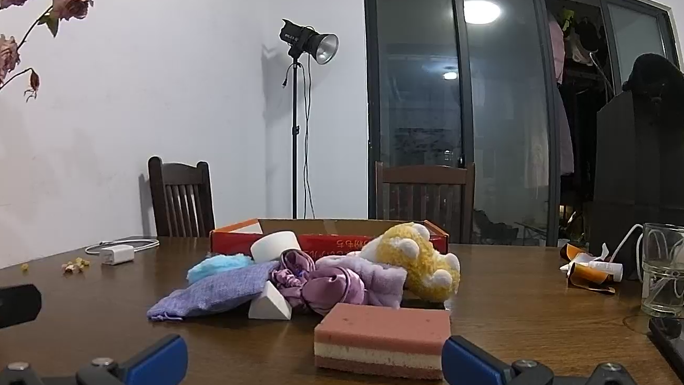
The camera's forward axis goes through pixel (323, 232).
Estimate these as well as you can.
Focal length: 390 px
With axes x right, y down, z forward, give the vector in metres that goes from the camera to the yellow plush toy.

[0.111, 0.016, 0.408]

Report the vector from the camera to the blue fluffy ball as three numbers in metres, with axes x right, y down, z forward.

[-0.115, 0.026, 0.437]

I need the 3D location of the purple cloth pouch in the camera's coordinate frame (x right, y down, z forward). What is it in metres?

[-0.101, 0.049, 0.380]

